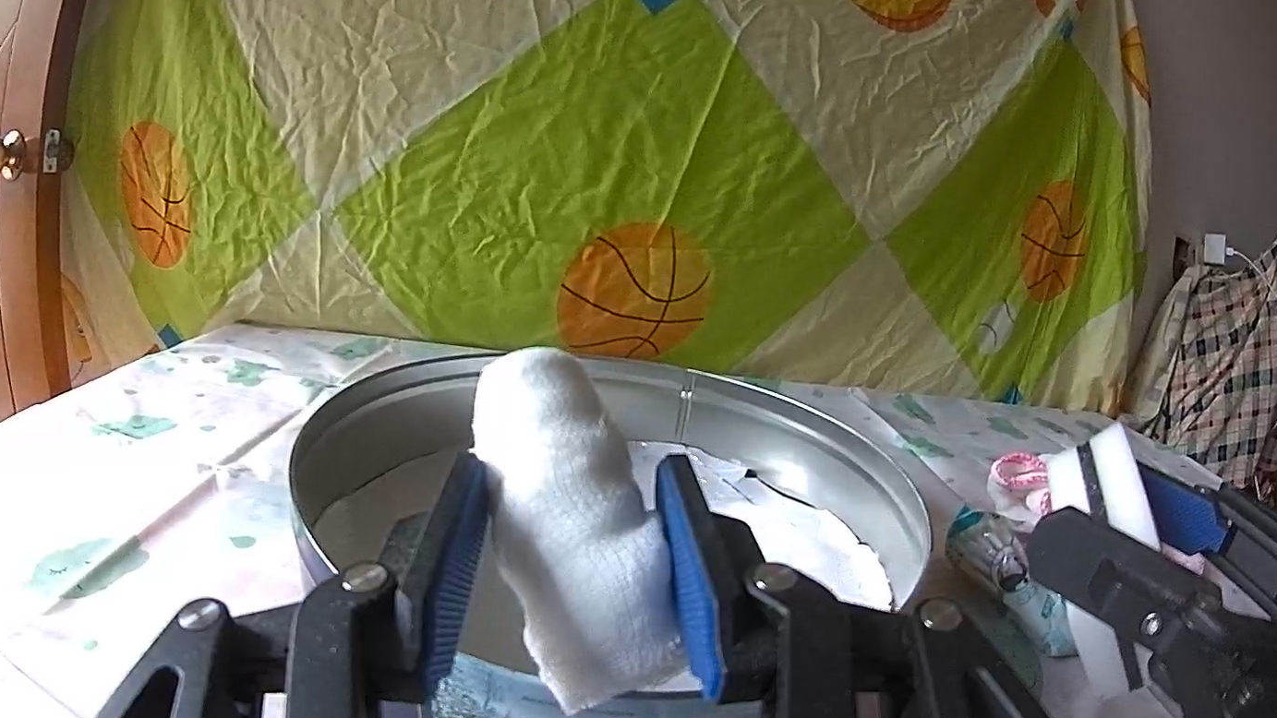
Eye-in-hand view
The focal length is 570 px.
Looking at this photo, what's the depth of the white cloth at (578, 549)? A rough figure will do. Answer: Approximately 101 millimeters.
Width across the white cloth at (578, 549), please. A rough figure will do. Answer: I'd say 31 millimeters.
